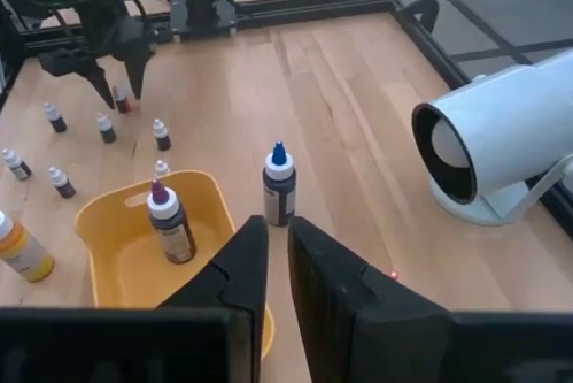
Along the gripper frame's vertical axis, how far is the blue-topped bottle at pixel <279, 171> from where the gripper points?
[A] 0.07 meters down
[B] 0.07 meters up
A
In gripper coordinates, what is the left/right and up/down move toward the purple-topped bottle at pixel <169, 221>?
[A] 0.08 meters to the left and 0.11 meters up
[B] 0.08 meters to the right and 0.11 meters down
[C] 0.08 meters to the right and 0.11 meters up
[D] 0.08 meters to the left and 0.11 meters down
D
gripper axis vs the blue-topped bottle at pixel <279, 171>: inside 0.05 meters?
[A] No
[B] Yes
A
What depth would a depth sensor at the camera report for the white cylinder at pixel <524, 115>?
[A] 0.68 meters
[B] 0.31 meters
B
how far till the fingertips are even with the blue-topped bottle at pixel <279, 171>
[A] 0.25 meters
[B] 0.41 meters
A
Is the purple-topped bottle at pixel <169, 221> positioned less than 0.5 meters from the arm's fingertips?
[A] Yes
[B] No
A
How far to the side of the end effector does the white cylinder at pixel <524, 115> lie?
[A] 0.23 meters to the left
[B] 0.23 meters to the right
B
